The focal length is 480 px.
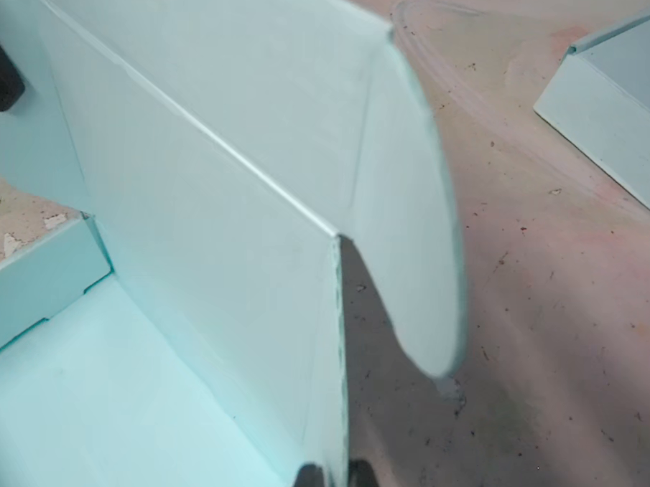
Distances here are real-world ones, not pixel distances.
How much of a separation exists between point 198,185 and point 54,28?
0.246ft

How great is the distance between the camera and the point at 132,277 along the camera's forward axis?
0.230 m

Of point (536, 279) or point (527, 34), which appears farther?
point (527, 34)

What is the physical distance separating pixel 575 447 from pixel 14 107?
10.51 inches

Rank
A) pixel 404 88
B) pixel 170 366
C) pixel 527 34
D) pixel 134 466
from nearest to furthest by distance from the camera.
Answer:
pixel 404 88 → pixel 134 466 → pixel 170 366 → pixel 527 34

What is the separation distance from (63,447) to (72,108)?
0.440 ft

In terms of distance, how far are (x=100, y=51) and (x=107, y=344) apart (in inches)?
5.66

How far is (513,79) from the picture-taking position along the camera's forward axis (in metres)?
0.344

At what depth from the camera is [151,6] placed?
0.349 feet

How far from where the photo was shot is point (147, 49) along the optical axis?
0.116 m

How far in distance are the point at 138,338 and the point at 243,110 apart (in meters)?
0.169

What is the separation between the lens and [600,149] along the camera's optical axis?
0.978ft

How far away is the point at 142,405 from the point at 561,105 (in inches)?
11.53

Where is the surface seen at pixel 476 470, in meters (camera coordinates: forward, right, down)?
(0.216, 0.065, 0.090)

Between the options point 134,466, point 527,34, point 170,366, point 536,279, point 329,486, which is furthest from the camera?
point 527,34

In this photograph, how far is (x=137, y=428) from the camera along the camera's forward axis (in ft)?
0.713

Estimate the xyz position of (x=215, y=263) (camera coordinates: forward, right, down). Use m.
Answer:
(0.147, -0.033, 0.005)

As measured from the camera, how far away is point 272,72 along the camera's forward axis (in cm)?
8.8

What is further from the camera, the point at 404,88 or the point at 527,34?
the point at 527,34

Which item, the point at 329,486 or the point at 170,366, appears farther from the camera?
the point at 170,366

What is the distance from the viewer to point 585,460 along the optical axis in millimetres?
219

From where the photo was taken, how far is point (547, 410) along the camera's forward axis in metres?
0.229

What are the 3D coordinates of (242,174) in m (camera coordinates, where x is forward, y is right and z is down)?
(0.111, -0.019, -0.015)
